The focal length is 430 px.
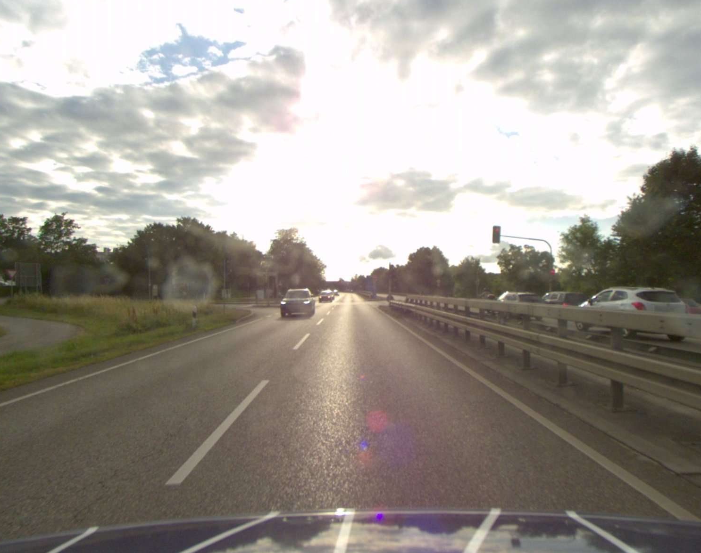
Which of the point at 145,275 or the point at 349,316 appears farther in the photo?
the point at 145,275

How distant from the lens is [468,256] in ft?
224

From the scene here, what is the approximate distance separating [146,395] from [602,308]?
46.6ft

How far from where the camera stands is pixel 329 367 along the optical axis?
9.22 m

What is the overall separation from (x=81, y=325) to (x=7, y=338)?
16.1 ft

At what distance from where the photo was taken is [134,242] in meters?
64.5

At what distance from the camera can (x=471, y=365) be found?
889 centimetres

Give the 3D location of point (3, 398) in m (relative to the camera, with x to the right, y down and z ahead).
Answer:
(-5.75, 2.03, 7.04)

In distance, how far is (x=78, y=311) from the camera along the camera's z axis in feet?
96.9

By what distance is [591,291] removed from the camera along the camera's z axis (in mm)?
36117

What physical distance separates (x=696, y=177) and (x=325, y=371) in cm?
3404

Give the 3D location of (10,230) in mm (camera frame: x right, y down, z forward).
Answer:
(-45876, -6079, 58311)

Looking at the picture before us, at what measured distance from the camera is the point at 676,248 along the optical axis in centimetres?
2895

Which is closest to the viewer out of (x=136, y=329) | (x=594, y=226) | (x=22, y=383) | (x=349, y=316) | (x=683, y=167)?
(x=22, y=383)

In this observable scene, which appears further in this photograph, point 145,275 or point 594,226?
point 145,275

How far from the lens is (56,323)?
2485 centimetres

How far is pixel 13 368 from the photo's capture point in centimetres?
1069

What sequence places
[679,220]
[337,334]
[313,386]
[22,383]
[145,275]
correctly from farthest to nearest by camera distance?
1. [145,275]
2. [679,220]
3. [337,334]
4. [22,383]
5. [313,386]

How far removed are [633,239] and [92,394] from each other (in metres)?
33.4

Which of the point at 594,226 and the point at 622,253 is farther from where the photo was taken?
the point at 594,226

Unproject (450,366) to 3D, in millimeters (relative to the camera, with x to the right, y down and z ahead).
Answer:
(2101, 1911, 8962)

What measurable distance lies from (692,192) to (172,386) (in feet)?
119

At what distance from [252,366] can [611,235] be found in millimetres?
31198
